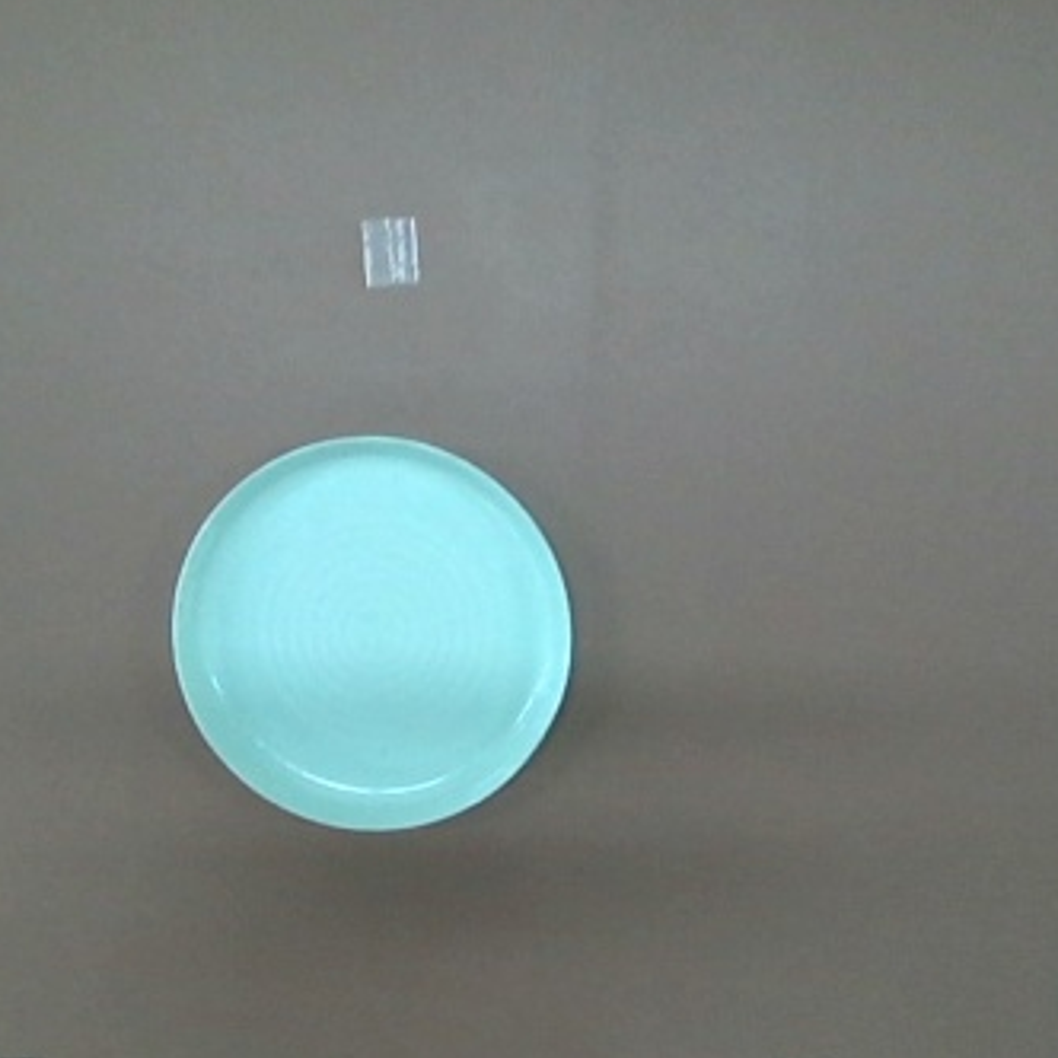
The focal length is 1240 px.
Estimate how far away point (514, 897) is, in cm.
61.4
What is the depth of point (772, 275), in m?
0.560
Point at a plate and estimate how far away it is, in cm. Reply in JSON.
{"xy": [371, 626], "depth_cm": 58.9}
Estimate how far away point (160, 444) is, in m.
0.578
